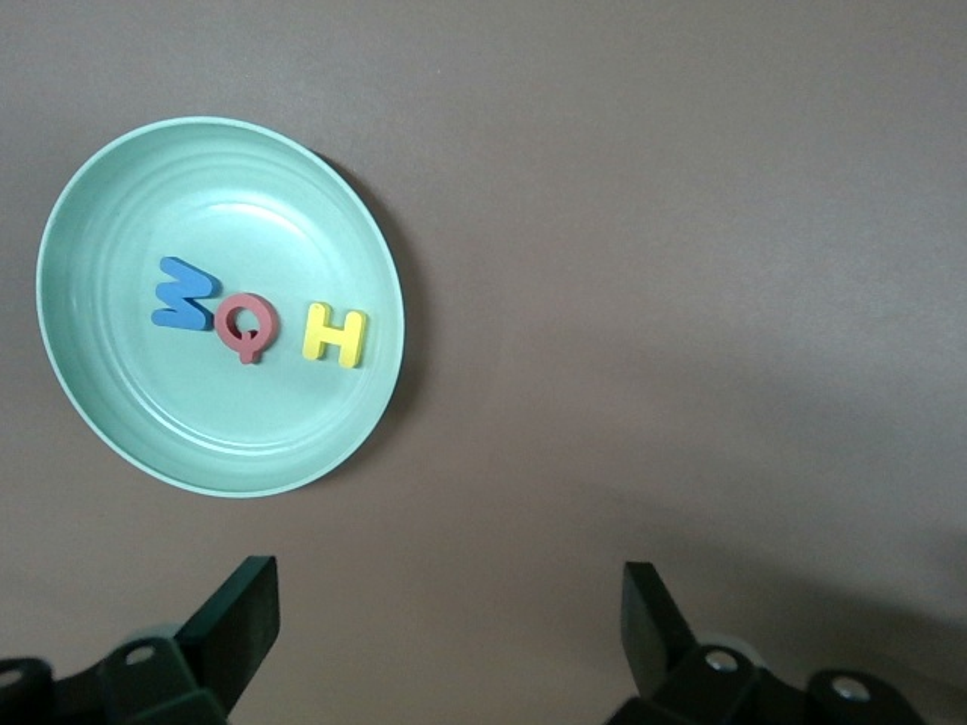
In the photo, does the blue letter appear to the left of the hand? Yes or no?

yes

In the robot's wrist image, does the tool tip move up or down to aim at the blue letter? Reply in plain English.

Up from the camera's view.

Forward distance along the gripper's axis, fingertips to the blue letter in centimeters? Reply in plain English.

Approximately 16.3 centimeters.

